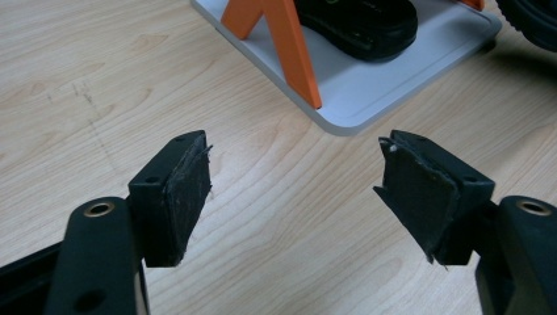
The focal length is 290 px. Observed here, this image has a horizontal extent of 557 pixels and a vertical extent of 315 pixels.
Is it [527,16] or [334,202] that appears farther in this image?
[527,16]

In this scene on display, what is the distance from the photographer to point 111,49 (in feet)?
0.92

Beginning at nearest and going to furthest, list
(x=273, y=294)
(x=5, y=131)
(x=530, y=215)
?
(x=530, y=215) → (x=273, y=294) → (x=5, y=131)

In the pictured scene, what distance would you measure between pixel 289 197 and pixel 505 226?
5.54 inches

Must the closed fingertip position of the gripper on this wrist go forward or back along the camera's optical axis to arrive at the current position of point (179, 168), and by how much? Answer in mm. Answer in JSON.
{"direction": "back", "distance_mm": 26}

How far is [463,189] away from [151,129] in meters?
0.22

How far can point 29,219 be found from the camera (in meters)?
0.18

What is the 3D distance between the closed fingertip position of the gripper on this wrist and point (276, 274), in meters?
0.10

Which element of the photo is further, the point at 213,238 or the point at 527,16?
the point at 527,16

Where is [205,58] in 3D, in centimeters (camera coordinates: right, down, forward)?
(-7.0, -9.6, 27.4)

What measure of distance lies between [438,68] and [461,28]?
0.07 metres

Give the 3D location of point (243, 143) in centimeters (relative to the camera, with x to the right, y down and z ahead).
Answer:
(-2.7, -1.1, 22.2)

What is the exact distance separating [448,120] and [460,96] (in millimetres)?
34

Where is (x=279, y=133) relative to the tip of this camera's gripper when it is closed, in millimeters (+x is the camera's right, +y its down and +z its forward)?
(-4, -15, 120)

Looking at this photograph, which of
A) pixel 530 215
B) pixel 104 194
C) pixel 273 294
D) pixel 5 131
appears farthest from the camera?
pixel 5 131

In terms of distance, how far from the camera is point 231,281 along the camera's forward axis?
16.8 cm

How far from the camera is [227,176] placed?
0.675 feet

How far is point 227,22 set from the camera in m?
0.27

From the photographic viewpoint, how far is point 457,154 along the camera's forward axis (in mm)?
221

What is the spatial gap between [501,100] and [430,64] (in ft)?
0.23

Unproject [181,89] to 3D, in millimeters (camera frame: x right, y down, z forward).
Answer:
(-85, -60, 252)

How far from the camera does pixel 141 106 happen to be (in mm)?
240

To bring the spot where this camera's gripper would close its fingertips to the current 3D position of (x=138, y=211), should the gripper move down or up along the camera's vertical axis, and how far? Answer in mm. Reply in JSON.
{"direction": "down", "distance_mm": 19}

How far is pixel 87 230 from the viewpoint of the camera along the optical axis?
0.06 m

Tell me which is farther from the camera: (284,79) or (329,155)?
(284,79)

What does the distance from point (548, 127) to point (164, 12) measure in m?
0.39

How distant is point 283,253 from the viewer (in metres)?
0.18
